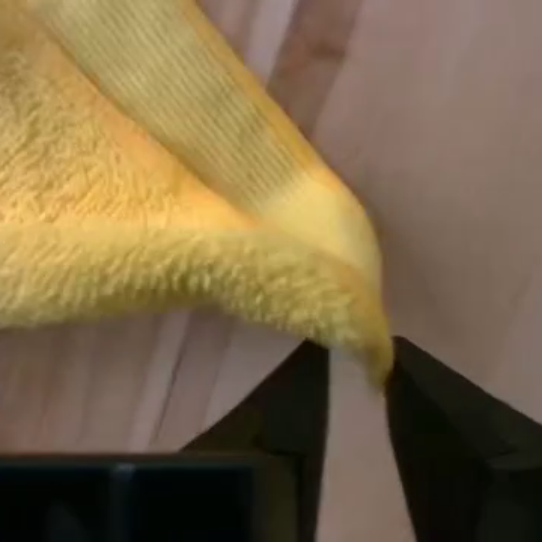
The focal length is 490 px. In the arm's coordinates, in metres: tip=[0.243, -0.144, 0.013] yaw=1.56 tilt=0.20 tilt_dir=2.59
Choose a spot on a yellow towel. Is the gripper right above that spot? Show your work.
Yellow towel: pixel (83, 179)
Spot straight below the gripper: (346, 326)
Error right in the picture ≈ -0.062 m
Error up in the picture ≈ 0.040 m
Picture right, in the arm's axes = (cos(yaw), sin(yaw)) = (cos(1.56), sin(1.56)) = (0.011, 1.000)
Picture up, in the arm's axes = (-sin(yaw), cos(yaw)) = (-1.000, 0.011)
Move = error right × picture right + error up × picture up = -0.062 × (0.011, 1.000) + 0.040 × (-1.000, 0.011) = (-0.041, -0.062) m
New position = tip + move = (0.243, -0.144) + (-0.041, -0.062) = (0.202, -0.206) m
Length of the move = √((-0.041)² + (-0.062)²) = 0.074 m
Lined up (within 0.02 m)? 0.074 ≥ 0.02, so no
